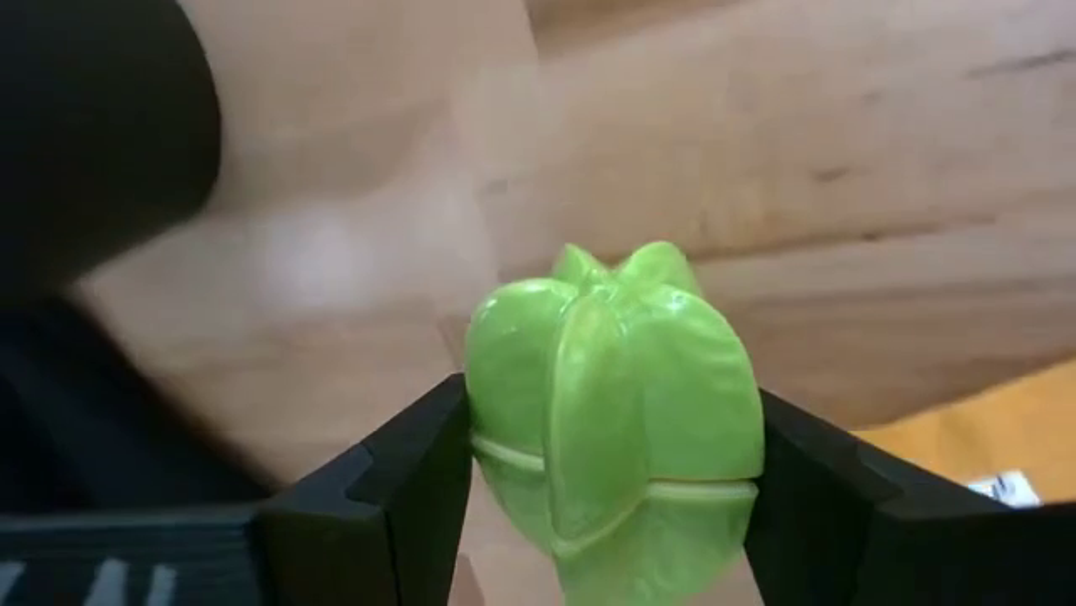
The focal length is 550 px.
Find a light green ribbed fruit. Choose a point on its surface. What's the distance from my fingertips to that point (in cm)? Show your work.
Where the fingertips would meet: at (600, 397), depth: about 10.9 cm
Light green ribbed fruit: at (614, 389), depth: about 8.2 cm
Forward = object depth - fingertip depth = 8.2 - 10.9 = -2.7 cm
Right of the fingertips: about 0.0 cm
Down from the fingertips: about -0.6 cm
Straight-line distance = sqrt(forward^2 + right^2 + down^2) = sqrt((-2.7)^2 + 0.0^2 + (-0.6)^2) = 2.8 cm
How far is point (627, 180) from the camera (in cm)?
11.5
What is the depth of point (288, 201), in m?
0.146
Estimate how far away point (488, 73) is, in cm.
11.5
